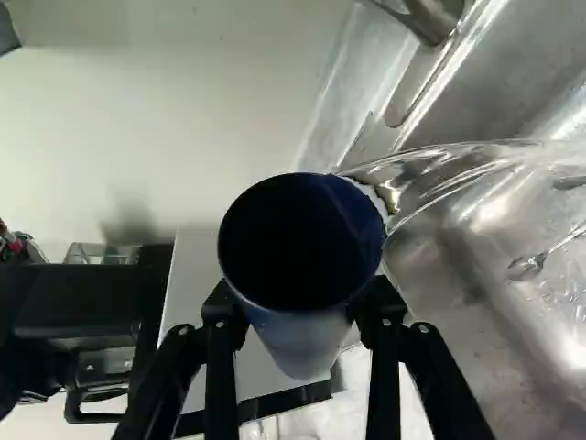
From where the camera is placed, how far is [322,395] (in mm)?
384

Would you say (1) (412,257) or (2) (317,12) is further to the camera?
(1) (412,257)

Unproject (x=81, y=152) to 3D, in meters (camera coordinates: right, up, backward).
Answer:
(-0.406, 0.139, -0.395)

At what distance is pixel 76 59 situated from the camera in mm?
297

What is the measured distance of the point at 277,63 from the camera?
0.353 meters

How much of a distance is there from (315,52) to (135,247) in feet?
1.758

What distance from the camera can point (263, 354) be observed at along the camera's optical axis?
39.1cm

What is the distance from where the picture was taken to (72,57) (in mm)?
294

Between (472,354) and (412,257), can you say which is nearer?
(472,354)

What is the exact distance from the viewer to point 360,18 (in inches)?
12.14

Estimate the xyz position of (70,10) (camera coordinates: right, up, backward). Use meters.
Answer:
(-0.295, 0.279, -0.258)

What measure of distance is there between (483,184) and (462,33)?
0.244 meters

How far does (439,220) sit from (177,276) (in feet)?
1.732

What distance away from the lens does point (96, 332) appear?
370 mm

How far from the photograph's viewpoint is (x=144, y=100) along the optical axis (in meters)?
0.355

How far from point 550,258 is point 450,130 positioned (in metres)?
0.243

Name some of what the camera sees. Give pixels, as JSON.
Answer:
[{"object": "cup", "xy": [305, 341]}]

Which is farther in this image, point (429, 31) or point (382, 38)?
point (382, 38)
